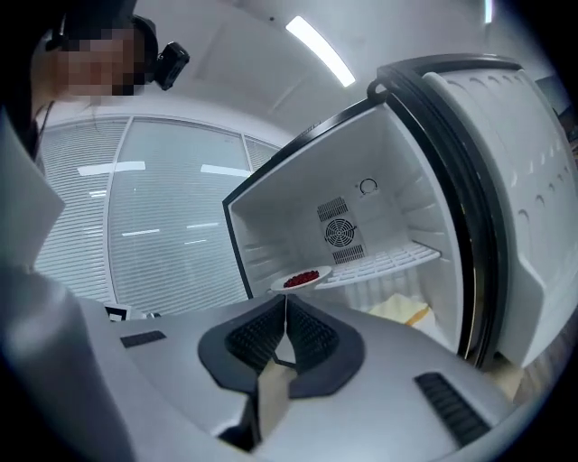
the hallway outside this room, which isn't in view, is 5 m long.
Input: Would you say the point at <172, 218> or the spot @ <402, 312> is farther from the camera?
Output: the point at <172, 218>
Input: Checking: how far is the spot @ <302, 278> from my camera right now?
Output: 31.2 centimetres
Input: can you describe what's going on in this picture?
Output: a gripper with dark, ridged fingers is in the foreground, facing an open fridge with a white inside. there's a shallow white dish of small red things near the shelf, and something pale and crumpled lower down. behind it are large glass panels with blinds, and bright strip lights on the ceiling.
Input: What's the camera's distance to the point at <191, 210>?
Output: 79.1 centimetres
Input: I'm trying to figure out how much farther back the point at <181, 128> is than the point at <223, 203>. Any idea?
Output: 52.7 centimetres
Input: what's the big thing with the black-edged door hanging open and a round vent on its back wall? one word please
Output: fridge
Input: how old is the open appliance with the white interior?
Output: i can't tell how old it is from a photo.
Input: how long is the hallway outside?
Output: the hallway is 5 m long.
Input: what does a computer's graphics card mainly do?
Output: it handles the work of drawing images and video for the screen.
